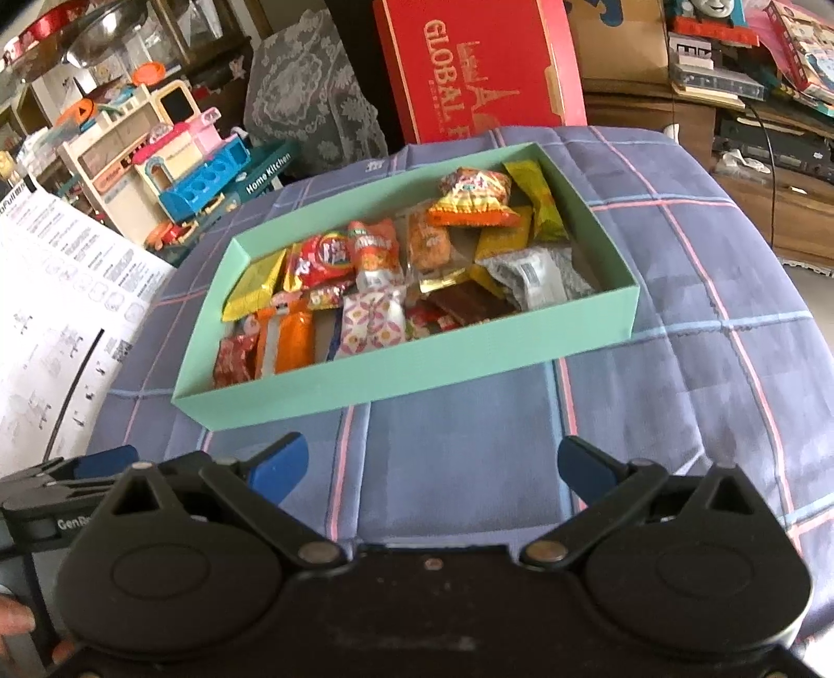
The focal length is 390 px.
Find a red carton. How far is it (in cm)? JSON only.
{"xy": [480, 68], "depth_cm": 54.4}
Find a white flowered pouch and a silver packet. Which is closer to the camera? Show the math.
White flowered pouch: pixel (373, 321), depth ≈ 30.7 cm
Silver packet: pixel (537, 277), depth ≈ 27.3 cm
Depths: 27.3 < 30.7
Closer: silver packet
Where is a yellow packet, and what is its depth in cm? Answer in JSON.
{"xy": [256, 285], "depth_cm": 38.1}
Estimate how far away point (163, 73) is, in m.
0.73
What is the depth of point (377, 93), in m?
0.82
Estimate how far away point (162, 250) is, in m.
0.76
